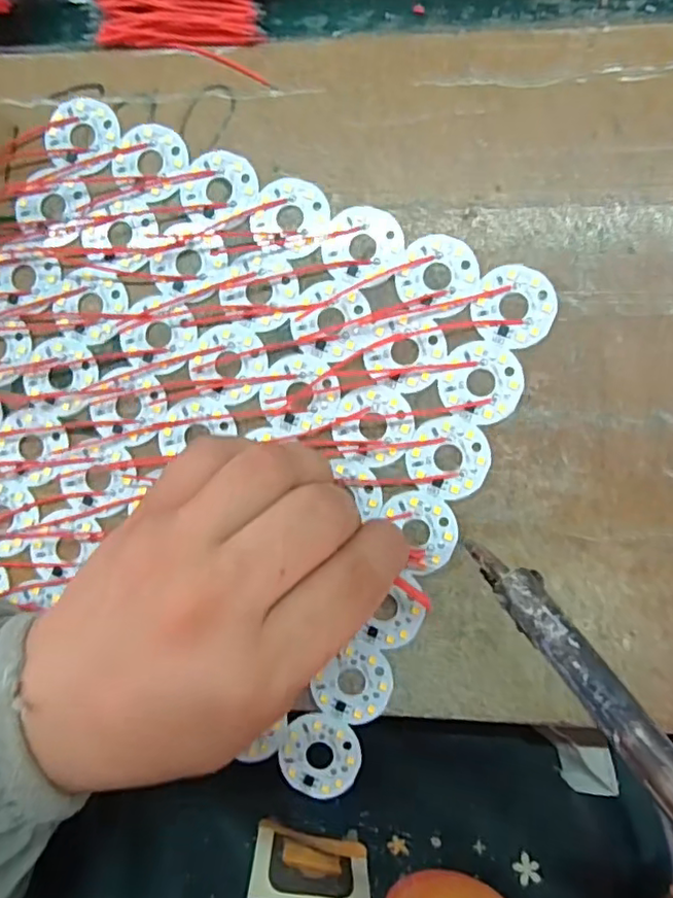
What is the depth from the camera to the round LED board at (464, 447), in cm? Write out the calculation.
Edge pixels: (415, 432), (485, 479)
Physical size parallel to the image plane: about 3.2 cm
Apparent size = sqrt((485 - 415)^2 + (479 - 432)^2) = 84 px
Focal length: about 610 px
Depth = focal length * physical size / apparent size = 610 * 3.2 / 84 = 23.2 cm
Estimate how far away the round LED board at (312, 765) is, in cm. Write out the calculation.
Edge pixels: (320, 713), (320, 800)
Physical size parallel to the image plane: about 3.3 cm
Apparent size = 800 - 713 = 87 px
Depth = focal length * physical size / apparent size = 610 * 3.3 / 87 = 23.1 cm
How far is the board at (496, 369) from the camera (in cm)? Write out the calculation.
Edge pixels: (437, 382), (524, 382)
Physical size parallel to the image plane: about 3.2 cm
Apparent size = 524 - 437 = 87 px
Depth = focal length * physical size / apparent size = 610 * 3.2 / 87 = 22.4 cm
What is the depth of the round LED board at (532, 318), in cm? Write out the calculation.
Edge pixels: (470, 307), (558, 307)
Physical size parallel to the image plane: about 3.3 cm
Apparent size = 558 - 470 = 88 px
Depth = focal length * physical size / apparent size = 610 * 3.3 / 88 = 22.9 cm
